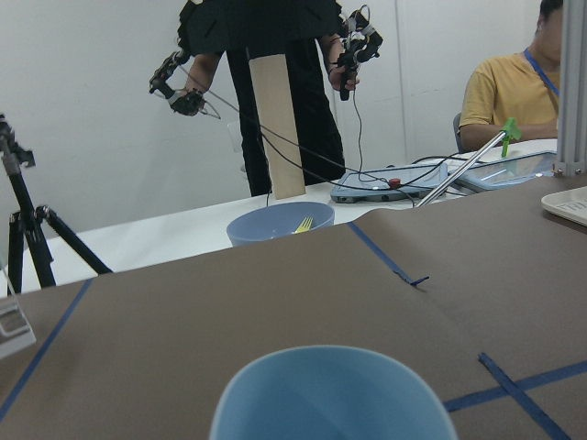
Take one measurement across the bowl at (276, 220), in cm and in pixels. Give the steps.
Real size ≈ 19.6 cm
Opposite edges: (226, 232), (332, 208)
Apparent size = √((332 − 226)² + (232 − 208)²) = 109 px
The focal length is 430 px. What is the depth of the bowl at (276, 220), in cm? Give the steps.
Distance = focal length × real size / apparent size = 430 × 19.6 / 109 = 77.3 cm
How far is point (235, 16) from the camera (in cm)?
108.9
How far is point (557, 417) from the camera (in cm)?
27.1
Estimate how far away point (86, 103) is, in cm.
221.0
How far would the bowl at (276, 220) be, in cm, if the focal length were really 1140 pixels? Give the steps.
Distance = focal length × real size / apparent size = 1140 × 19.6 / 109 = 205.0 cm
